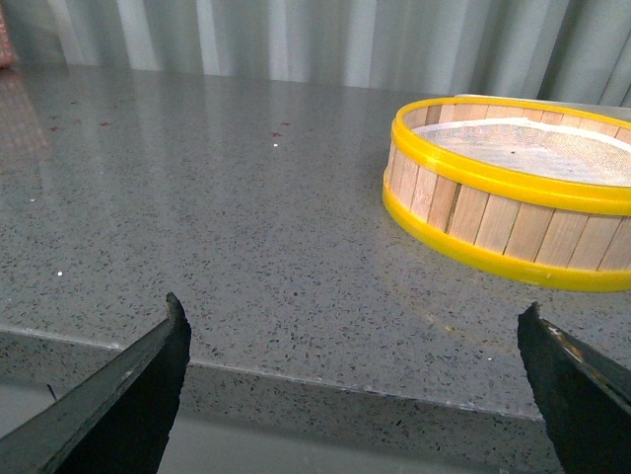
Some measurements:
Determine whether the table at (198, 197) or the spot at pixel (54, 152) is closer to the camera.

the table at (198, 197)

